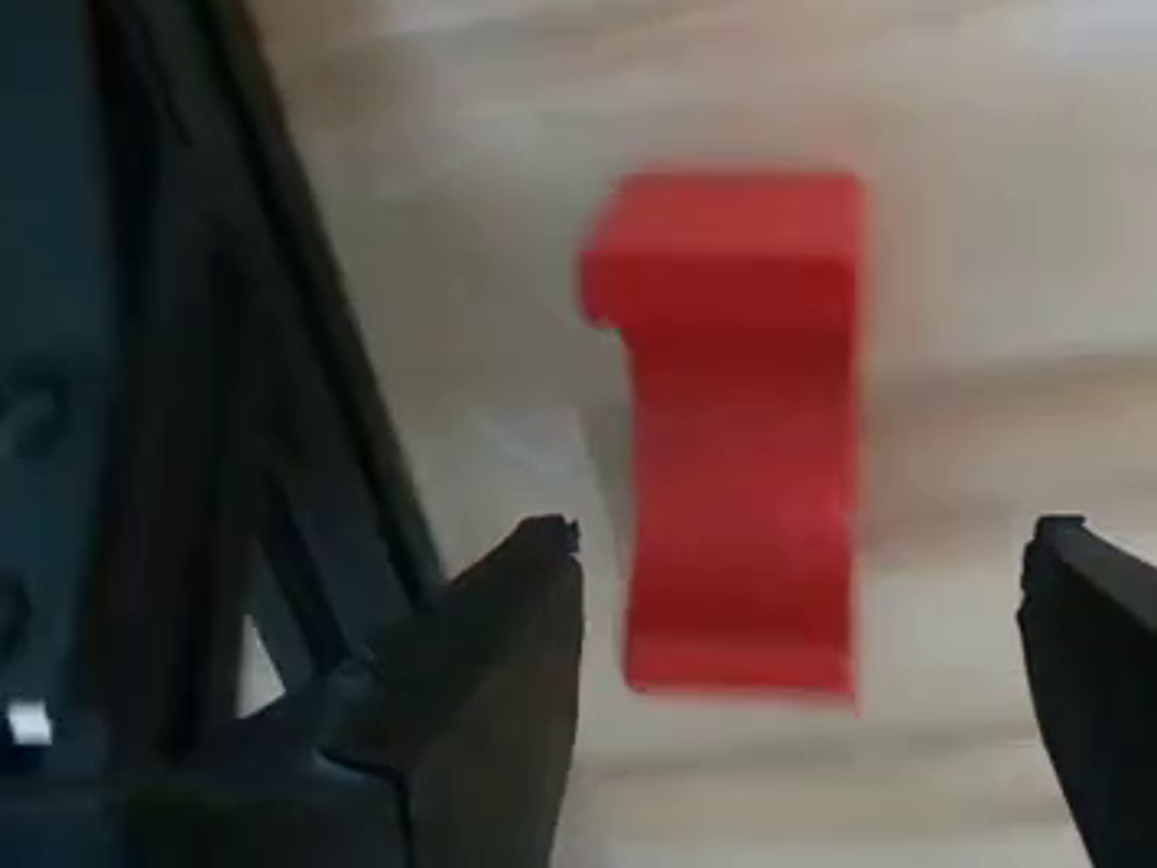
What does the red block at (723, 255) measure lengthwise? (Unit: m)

It's about 0.066 meters long.

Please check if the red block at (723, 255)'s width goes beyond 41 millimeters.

no

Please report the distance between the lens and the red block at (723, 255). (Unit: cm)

10.7 centimeters, roughly.

